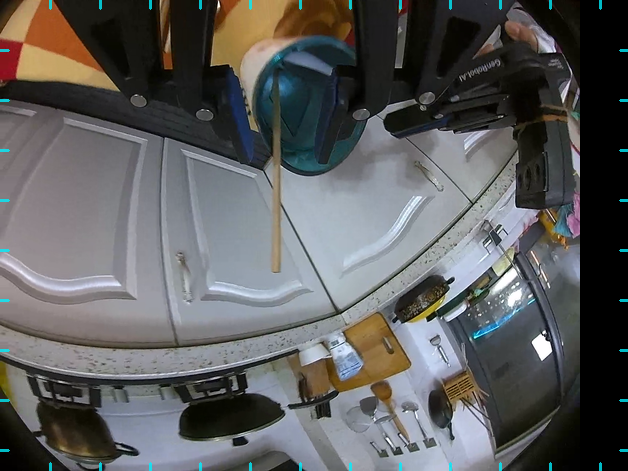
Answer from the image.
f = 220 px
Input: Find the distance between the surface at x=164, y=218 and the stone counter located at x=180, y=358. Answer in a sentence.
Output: A straight line from the surface at x=164, y=218 to the stone counter located at x=180, y=358 would be 30.6 centimeters long.
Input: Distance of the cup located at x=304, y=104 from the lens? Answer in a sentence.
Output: Seen from the camera, the cup located at x=304, y=104 lies at a depth of 20.2 centimeters.
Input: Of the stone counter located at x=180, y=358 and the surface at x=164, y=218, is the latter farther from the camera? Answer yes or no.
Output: yes
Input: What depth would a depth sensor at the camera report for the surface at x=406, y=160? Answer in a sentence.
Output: The camera sees the surface at x=406, y=160 at a depth of 52.3 centimeters.
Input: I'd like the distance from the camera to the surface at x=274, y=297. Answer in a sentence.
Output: From the viewpoint of this photo, the surface at x=274, y=297 is 49.3 centimeters away.
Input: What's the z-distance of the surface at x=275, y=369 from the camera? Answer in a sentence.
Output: Looking through the camera, the surface at x=275, y=369 is about 87.3 centimeters away.
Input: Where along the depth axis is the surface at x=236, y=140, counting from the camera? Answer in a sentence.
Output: The picture puts the surface at x=236, y=140 at a depth of 9.9 centimeters.
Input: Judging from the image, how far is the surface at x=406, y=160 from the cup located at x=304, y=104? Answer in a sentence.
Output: Measured point to point, the surface at x=406, y=160 and the cup located at x=304, y=104 are 44.2 centimeters apart.
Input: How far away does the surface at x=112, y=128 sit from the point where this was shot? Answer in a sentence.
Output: The camera sees the surface at x=112, y=128 at a depth of 49.6 centimeters.
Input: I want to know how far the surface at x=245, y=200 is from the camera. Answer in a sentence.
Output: From the viewpoint of this photo, the surface at x=245, y=200 is 72.2 centimeters away.
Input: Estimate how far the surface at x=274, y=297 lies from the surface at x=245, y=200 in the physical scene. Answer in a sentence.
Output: The surface at x=245, y=200 and the surface at x=274, y=297 sit about 34.9 centimeters from each other.
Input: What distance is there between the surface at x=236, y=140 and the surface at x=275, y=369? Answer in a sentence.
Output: The surface at x=236, y=140 and the surface at x=275, y=369 are 109.5 centimeters apart.
